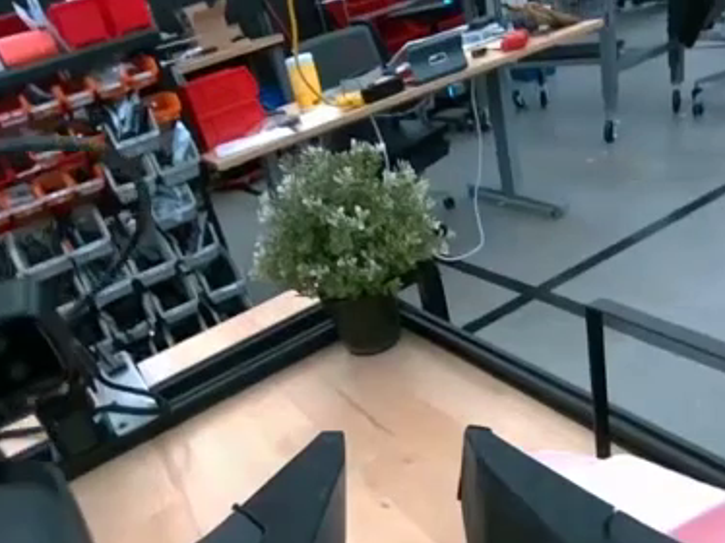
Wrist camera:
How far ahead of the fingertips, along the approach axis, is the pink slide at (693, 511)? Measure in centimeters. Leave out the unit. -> 14.9
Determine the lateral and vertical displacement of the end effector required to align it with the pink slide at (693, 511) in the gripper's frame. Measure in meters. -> right by 0.155, down by 0.117
